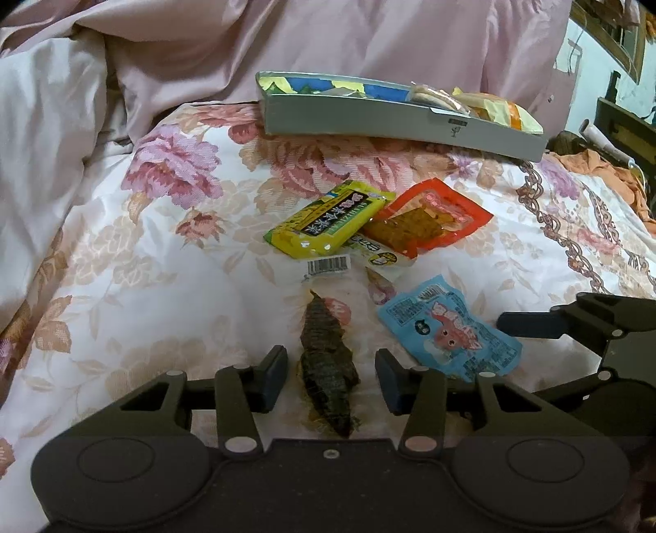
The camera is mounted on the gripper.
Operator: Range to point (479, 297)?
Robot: 0.225 meters
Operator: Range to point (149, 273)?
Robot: 0.195 meters
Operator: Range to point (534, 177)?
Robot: 0.325 meters
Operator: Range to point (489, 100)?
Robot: 0.274 meters
